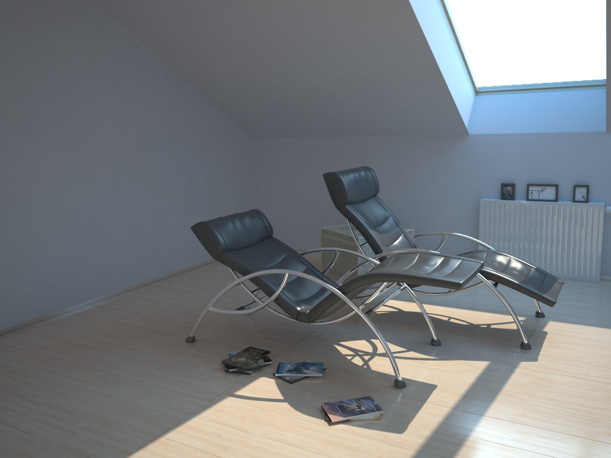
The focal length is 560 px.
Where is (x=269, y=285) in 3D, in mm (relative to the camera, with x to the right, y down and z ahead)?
(-259, 404, 3961)

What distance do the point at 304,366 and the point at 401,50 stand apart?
9.42ft

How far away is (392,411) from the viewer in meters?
3.20

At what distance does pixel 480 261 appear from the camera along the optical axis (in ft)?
12.4

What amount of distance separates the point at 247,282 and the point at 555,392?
342 cm

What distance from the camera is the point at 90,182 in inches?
208

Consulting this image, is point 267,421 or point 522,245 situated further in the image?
point 522,245

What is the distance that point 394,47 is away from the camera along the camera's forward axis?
4.88m

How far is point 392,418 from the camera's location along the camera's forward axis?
3.12m

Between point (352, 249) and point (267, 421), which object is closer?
point (267, 421)

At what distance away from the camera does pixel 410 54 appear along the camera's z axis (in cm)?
493

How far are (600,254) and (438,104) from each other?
220 cm

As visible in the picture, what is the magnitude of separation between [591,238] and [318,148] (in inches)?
129

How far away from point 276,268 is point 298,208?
3152 mm

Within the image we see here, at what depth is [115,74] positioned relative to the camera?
5.47 meters

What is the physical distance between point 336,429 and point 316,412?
0.71ft

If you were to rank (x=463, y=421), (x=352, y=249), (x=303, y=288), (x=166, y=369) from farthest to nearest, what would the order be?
(x=352, y=249)
(x=303, y=288)
(x=166, y=369)
(x=463, y=421)

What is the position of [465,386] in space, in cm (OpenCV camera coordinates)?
(100, 98, 349)

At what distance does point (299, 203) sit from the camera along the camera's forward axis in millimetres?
7367

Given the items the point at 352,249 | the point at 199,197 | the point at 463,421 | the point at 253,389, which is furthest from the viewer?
the point at 199,197

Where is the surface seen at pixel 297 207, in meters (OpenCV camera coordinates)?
(-0.11, -0.28, 7.40)

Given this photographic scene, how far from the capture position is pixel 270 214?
763 centimetres

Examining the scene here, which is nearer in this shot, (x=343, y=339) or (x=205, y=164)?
(x=343, y=339)
